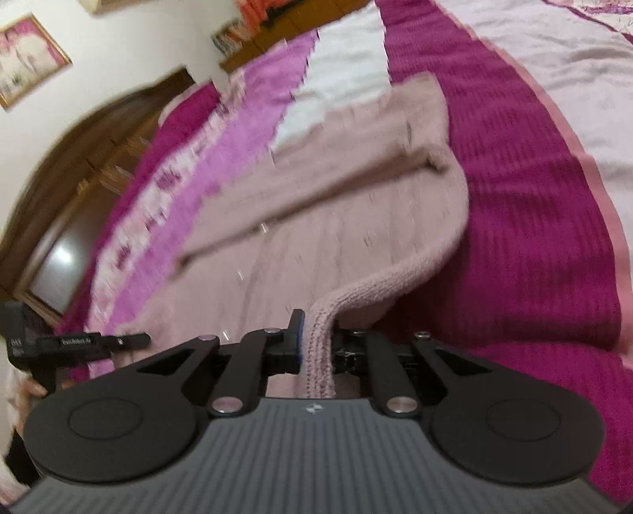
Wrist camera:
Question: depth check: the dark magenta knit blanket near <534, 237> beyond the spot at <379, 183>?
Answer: No.

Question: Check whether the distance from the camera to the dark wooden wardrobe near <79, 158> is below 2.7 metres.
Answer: Yes.

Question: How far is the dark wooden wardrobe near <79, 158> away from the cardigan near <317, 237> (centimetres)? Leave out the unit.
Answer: 156.2

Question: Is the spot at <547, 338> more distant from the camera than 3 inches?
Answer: Yes.

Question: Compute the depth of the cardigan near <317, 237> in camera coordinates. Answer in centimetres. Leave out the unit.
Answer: 27.5

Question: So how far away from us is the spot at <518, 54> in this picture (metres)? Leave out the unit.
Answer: 0.248

